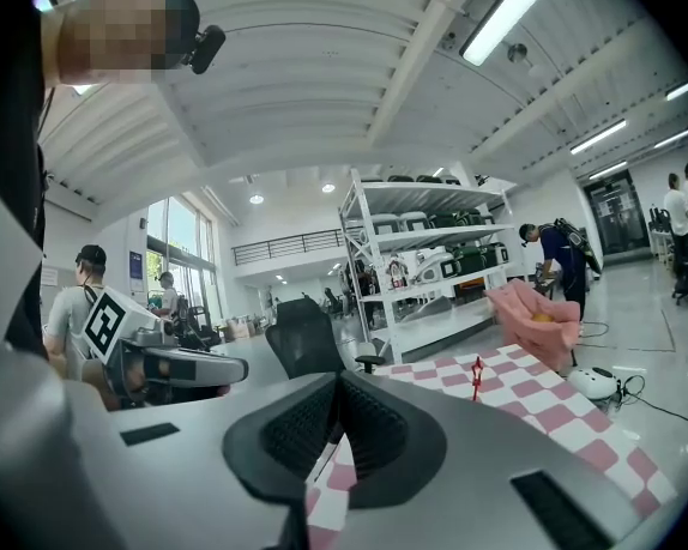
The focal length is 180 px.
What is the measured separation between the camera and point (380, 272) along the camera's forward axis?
1184mm

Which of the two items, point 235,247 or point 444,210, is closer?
point 444,210

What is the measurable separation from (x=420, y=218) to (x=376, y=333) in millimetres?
1129

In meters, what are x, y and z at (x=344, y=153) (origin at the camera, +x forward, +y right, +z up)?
(1.877, 0.011, 1.395)

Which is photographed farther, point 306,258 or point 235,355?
point 306,258

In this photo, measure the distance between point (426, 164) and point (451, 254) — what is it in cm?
154.7

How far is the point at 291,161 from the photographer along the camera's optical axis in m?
1.79

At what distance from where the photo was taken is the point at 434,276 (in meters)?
1.46

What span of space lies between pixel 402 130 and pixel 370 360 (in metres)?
2.48

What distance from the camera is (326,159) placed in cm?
191.2

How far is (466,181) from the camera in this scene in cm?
219.0

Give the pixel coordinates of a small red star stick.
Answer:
[477, 375]

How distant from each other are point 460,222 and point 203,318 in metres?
6.17

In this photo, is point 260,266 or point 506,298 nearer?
point 506,298

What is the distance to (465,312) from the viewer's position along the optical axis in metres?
1.62

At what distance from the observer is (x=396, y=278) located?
1.28 meters

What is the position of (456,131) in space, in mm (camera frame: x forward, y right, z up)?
(1836, 1490, 1928)

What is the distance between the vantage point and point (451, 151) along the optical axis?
7.314 ft
